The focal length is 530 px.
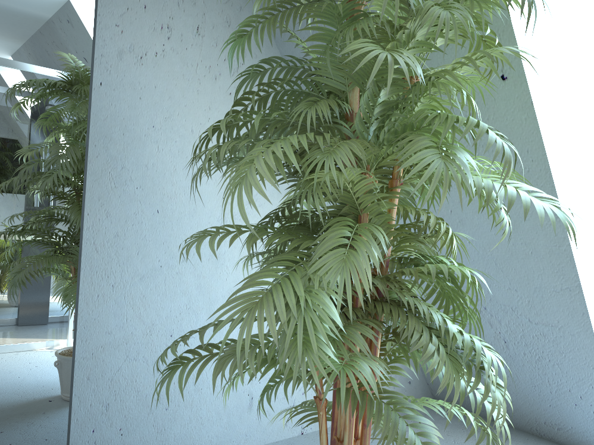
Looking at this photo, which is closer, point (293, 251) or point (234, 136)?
point (293, 251)

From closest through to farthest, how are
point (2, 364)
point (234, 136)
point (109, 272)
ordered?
point (2, 364), point (109, 272), point (234, 136)

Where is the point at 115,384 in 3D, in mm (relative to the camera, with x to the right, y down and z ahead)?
(-706, 629, 2055)

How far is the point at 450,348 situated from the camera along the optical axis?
4.01ft

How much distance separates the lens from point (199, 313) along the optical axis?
228 cm

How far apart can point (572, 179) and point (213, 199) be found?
1.44 metres

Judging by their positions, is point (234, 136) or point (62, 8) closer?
point (62, 8)

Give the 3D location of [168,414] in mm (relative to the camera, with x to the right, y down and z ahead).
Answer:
(-535, 803, 2202)

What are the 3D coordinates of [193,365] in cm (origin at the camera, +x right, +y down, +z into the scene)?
(-24, 34, 124)

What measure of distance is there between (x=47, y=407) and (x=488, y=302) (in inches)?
76.1

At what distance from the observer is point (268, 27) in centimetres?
150

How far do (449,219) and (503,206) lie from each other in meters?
1.18

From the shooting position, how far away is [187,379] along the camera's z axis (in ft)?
3.98

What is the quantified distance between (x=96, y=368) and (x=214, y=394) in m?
0.56

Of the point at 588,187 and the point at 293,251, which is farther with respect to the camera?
the point at 588,187

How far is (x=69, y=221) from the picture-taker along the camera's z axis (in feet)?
6.37

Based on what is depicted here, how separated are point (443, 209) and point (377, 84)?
1.21 meters

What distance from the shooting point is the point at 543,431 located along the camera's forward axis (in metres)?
2.79

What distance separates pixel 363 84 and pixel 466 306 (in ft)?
2.33

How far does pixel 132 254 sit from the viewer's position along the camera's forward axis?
2078 millimetres

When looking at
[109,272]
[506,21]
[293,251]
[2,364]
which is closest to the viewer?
[293,251]

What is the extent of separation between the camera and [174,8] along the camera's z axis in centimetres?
215

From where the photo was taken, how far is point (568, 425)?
2.63 metres
